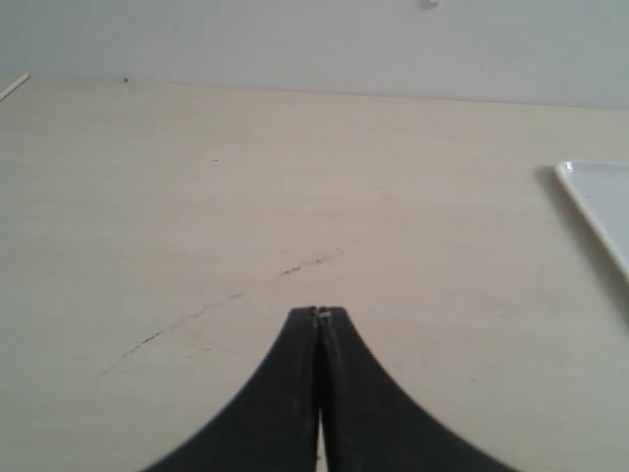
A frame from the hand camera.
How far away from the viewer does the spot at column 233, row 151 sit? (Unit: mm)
511
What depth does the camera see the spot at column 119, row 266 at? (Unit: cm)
36.4
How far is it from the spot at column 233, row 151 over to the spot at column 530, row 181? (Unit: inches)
12.2
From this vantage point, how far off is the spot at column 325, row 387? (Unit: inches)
3.7
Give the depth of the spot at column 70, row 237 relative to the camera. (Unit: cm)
38.8
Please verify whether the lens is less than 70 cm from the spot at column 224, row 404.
Yes
